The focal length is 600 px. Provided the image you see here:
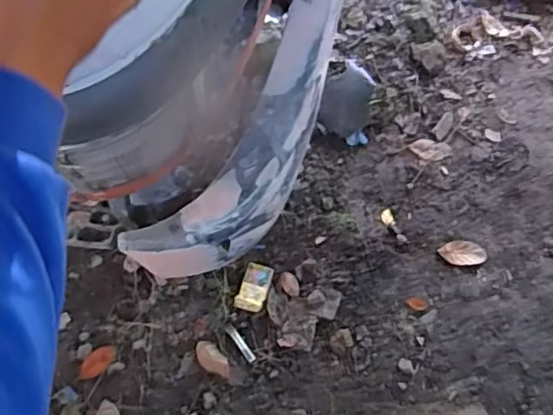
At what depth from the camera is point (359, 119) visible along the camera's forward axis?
5.037 ft

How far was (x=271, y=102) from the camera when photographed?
2.773 ft

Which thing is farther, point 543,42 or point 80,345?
point 543,42

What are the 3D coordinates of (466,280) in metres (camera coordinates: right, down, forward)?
(0.438, 0.167, 1.373)

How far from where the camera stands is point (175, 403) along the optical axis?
127.7cm

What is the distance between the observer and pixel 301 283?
138.6cm

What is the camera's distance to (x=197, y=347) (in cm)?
132.7

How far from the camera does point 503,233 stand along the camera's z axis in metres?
1.425

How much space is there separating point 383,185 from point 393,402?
52.2 cm

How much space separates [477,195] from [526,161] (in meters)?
0.169

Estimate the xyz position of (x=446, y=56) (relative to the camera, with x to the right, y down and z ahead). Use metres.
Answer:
(0.472, -0.419, 1.656)

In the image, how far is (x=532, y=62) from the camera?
5.435ft

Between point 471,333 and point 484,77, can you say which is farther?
point 484,77

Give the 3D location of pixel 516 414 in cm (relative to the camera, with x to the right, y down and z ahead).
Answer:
(50.6, 43.7, 125.0)

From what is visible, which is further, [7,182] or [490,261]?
[490,261]

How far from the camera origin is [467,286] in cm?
136.7

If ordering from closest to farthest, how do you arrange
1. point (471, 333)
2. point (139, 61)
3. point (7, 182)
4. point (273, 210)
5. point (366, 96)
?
point (7, 182), point (139, 61), point (273, 210), point (471, 333), point (366, 96)

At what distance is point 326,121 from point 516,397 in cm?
77.4

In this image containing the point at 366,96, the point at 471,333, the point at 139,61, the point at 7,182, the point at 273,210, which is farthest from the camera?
the point at 366,96

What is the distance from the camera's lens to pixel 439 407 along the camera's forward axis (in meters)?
1.260

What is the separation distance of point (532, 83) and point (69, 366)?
137.5cm

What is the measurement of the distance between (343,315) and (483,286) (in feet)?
1.084

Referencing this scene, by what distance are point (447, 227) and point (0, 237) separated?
1260mm
